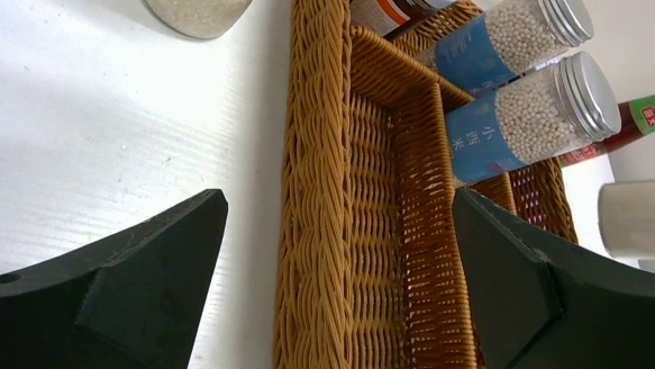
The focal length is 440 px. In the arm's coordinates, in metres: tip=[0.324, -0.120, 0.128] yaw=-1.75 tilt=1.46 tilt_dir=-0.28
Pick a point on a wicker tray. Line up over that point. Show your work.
Wicker tray: at (375, 335)
Going straight down, the gripper lands at: (189, 269)
Offset right in the image ≈ 0.125 m
Offset up in the image ≈ -0.020 m
Image right, in the arm's axes = (cos(yaw), sin(yaw)) = (cos(-1.75), sin(-1.75)) = (-0.178, -0.984)
Image up, in the arm's axes = (-sin(yaw), cos(yaw)) = (0.984, -0.178)
Move = offset right × image right + offset up × image up = 0.125 × (-0.178, -0.984) + (-0.020) × (0.984, -0.178) = (-0.042, -0.119) m
Goal = tip + move = (0.324, -0.120) + (-0.042, -0.119) = (0.282, -0.239) m
Distance to move = √((-0.042)² + (-0.119)²) = 0.126 m
Lined up already (within 0.02 m)? 0.126 ≥ 0.02, so no
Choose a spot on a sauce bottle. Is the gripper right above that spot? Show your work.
Sauce bottle: at (645, 115)
Going straight down, the gripper lands at: (189, 269)
Offset right in the image ≈ 0.396 m
Offset up in the image ≈ 0.205 m
Image right, in the arm's axes = (cos(yaw), sin(yaw)) = (cos(-1.75), sin(-1.75)) = (-0.178, -0.984)
Image up, in the arm's axes = (-sin(yaw), cos(yaw)) = (0.984, -0.178)
Move = offset right × image right + offset up × image up = 0.396 × (-0.178, -0.984) + 0.205 × (0.984, -0.178) = (0.131, -0.426) m
Goal = tip + move = (0.324, -0.120) + (0.131, -0.426) = (0.455, -0.546) m
Distance to move = √(0.131² + (-0.426)²) = 0.446 m
Lined up (within 0.02 m)? 0.446 ≥ 0.02, so no
